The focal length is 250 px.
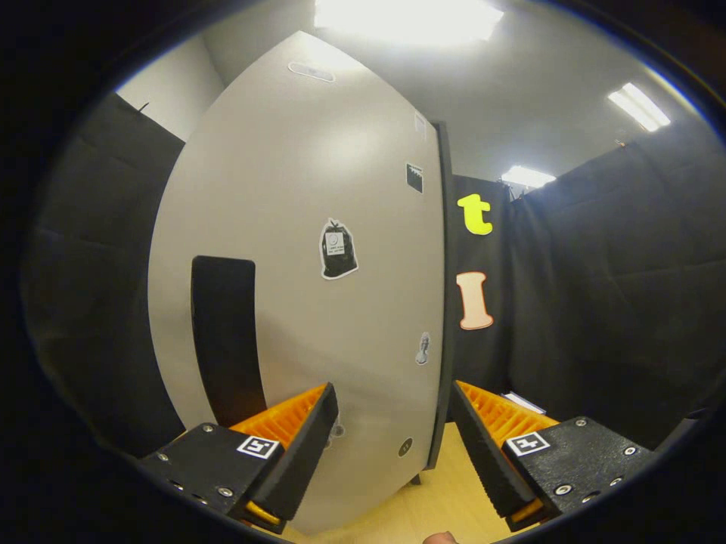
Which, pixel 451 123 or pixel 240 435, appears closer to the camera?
pixel 240 435

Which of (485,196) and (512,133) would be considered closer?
(485,196)

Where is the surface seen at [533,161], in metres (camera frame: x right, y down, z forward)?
(1.743, -1.401, 1.918)

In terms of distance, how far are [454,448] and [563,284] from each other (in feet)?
2.526

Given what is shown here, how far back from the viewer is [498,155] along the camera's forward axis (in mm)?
2022

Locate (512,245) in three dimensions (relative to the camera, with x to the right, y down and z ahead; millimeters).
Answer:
(692, -149, 1005)

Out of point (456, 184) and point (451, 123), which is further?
point (451, 123)

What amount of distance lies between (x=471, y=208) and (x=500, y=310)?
56.9 centimetres

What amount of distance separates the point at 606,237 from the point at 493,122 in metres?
1.766

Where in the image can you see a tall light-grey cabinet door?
(300, 249)

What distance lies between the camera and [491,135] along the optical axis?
176.3 centimetres

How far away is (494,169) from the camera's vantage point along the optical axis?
7.486 feet

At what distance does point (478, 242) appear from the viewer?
103.1 cm

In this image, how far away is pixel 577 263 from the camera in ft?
2.153

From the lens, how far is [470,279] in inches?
38.74

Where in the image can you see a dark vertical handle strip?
[224, 341]

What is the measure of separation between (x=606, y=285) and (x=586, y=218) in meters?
0.298

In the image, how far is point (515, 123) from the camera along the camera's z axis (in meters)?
1.478

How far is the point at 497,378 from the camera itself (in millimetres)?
850
